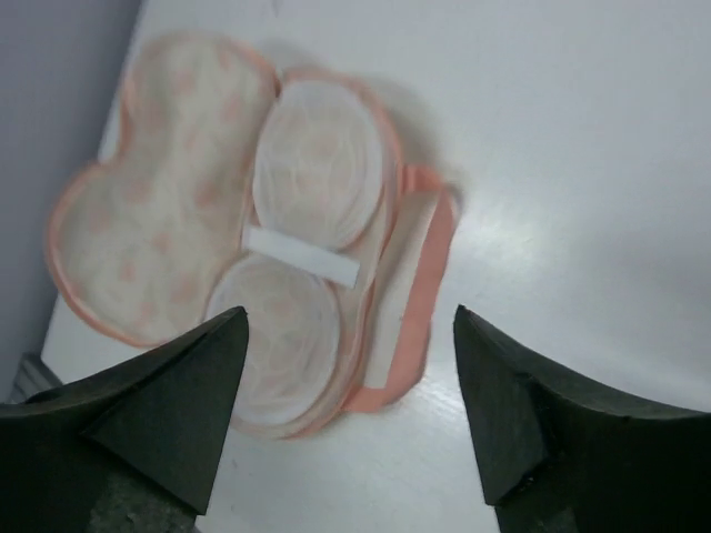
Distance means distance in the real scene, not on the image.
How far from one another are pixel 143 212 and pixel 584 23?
424mm

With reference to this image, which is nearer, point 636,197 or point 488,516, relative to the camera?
point 636,197

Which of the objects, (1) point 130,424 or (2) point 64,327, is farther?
(2) point 64,327

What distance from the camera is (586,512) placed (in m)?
0.065

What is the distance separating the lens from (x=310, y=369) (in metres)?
0.364

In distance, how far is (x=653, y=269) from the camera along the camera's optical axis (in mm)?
259

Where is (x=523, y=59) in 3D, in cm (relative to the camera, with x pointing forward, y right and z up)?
(31.0, 11.4, 14.7)

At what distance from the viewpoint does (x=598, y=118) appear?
11.10 inches

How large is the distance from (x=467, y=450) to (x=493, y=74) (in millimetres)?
271

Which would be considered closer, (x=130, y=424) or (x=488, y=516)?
(x=130, y=424)

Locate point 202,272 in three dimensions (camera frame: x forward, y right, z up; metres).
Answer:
(0.444, -0.165, -0.008)

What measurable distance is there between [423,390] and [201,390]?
239 mm

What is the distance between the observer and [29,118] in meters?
0.548

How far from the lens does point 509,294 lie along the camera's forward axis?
0.984 feet

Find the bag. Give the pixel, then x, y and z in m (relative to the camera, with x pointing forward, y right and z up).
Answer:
(167, 222), at (0.450, -0.204, 0.043)

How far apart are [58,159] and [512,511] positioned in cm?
69.7

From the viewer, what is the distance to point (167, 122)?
16.53 inches

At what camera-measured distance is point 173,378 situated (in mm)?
94
